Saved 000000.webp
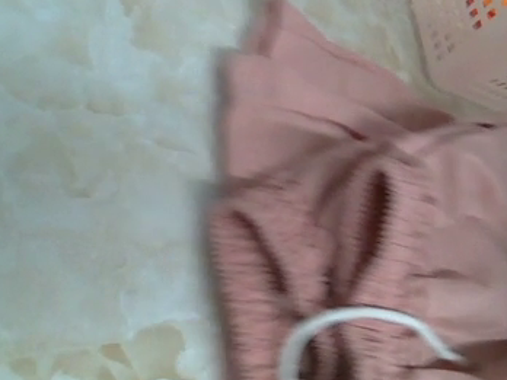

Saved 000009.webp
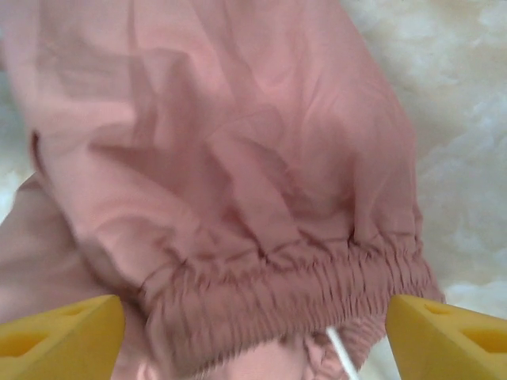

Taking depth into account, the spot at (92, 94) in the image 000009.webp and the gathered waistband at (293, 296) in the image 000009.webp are 14.3 cm apart.
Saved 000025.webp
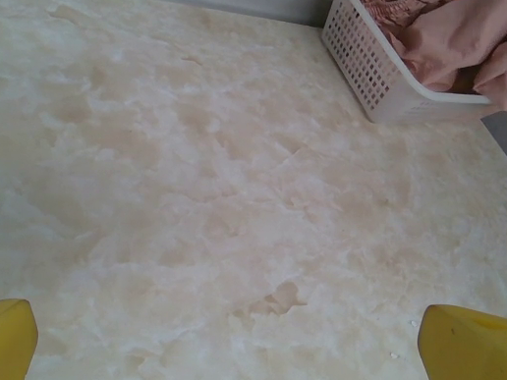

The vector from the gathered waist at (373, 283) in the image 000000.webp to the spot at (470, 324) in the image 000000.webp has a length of 10.0 cm.
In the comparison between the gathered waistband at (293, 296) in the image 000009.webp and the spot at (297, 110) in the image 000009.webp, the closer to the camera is the gathered waistband at (293, 296) in the image 000009.webp.
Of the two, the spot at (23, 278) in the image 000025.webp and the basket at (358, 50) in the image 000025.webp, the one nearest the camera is the spot at (23, 278) in the image 000025.webp.
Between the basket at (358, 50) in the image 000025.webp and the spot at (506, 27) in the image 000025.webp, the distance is 17.9 cm.
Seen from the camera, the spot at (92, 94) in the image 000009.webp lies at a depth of 16.2 cm.
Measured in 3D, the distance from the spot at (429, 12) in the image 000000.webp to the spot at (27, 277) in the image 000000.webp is 38.4 cm.
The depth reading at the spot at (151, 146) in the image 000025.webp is 39.0 cm.
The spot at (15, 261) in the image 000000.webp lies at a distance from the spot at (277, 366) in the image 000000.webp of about 11.7 cm.
